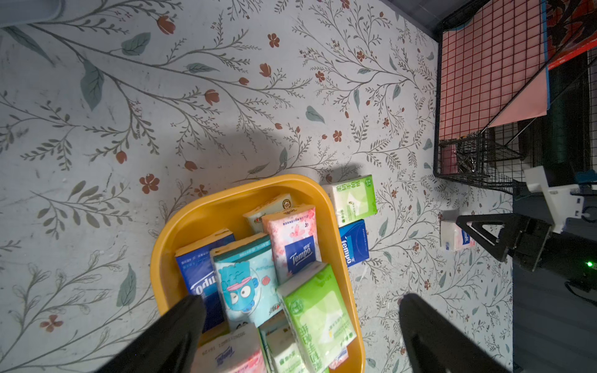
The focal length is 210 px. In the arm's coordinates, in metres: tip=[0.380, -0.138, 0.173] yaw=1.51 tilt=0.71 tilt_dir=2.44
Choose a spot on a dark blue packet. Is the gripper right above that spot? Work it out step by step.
Dark blue packet: pixel (354, 242)
Going straight down, the gripper lands at: (246, 258)
Gap right in the picture ≈ 0.149 m
Gap up in the picture ≈ -0.004 m
Picture right, in the arm's axes = (cos(yaw), sin(yaw)) = (cos(1.51), sin(1.51)) = (0.061, 0.998)
Picture up, in the arm's axes = (-sin(yaw), cos(yaw)) = (-0.998, 0.061)
Move = gap right × picture right + gap up × picture up = 0.149 × (0.061, 0.998) + (-0.004) × (-0.998, 0.061) = (0.013, 0.148) m
Goal = tip + move = (0.380, -0.138) + (0.013, 0.148) = (0.393, 0.010) m
Distance to move = √(0.013² + 0.148²) = 0.149 m
Lined up (within 0.02 m)? 0.149 ≥ 0.02, so no
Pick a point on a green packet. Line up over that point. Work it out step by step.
Green packet: pixel (355, 200)
Going straight down, the gripper lands at: (246, 258)
Gap right in the picture ≈ 0.147 m
Gap up in the picture ≈ 0.047 m
Picture right, in the arm's axes = (cos(yaw), sin(yaw)) = (cos(1.51), sin(1.51)) = (0.061, 0.998)
Picture up, in the arm's axes = (-sin(yaw), cos(yaw)) = (-0.998, 0.061)
Move = gap right × picture right + gap up × picture up = 0.147 × (0.061, 0.998) + 0.047 × (-0.998, 0.061) = (-0.038, 0.150) m
Goal = tip + move = (0.380, -0.138) + (-0.038, 0.150) = (0.342, 0.012) m
Distance to move = √((-0.038)² + 0.150²) = 0.155 m
Lined up to begin with (within 0.02 m)? 0.155 ≥ 0.02, so no
